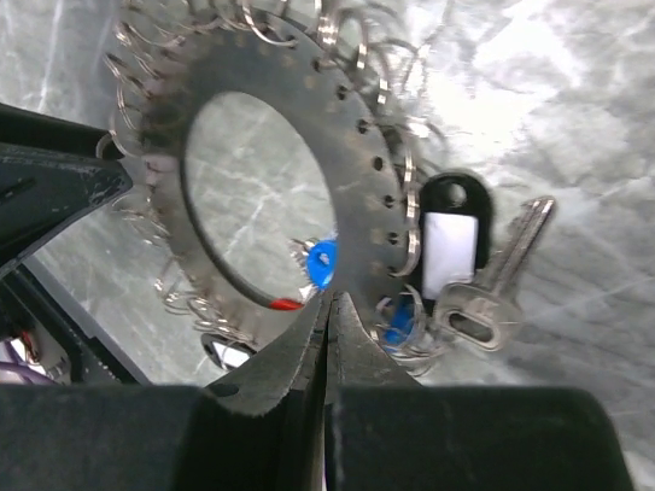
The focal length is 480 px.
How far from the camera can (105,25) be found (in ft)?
0.661

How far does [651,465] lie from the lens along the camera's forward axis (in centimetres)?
13.0

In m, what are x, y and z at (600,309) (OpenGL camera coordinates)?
(0.072, -0.017, -0.122)

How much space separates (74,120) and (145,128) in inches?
2.61

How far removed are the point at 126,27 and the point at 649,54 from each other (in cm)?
18.4

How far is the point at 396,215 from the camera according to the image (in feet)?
0.477

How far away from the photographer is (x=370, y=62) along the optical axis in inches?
5.30

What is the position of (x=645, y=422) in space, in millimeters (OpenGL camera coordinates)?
(88, -49, -126)

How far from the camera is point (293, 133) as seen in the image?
0.162 meters

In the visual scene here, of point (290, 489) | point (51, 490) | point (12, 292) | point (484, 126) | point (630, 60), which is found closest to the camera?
point (51, 490)

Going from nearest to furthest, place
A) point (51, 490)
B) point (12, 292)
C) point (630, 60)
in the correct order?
1. point (51, 490)
2. point (630, 60)
3. point (12, 292)

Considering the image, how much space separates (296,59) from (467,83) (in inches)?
2.17

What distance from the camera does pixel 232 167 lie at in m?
0.188

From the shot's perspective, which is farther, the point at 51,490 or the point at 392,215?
the point at 392,215

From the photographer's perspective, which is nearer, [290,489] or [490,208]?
[290,489]

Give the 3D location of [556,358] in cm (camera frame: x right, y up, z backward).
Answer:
(6.7, -3.3, -13.5)

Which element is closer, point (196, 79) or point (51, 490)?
point (51, 490)

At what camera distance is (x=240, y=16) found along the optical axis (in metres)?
0.155

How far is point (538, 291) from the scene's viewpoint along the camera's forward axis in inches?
5.15

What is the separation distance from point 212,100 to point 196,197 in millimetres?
47

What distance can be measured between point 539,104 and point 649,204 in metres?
0.034

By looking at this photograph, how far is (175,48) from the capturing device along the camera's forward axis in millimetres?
180

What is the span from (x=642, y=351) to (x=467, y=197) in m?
0.061
